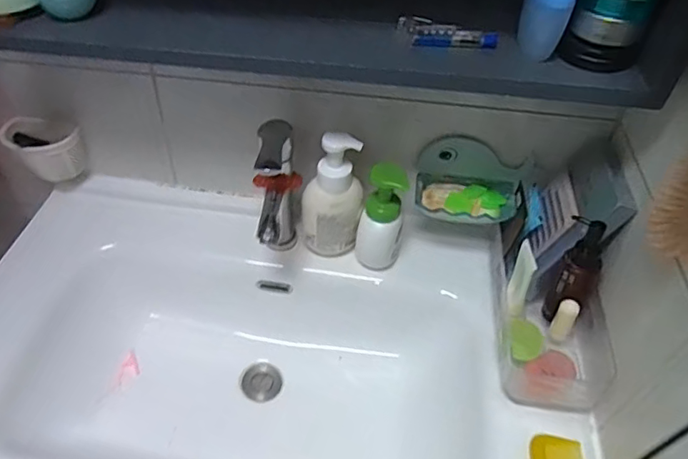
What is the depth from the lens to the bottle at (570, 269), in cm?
61.3
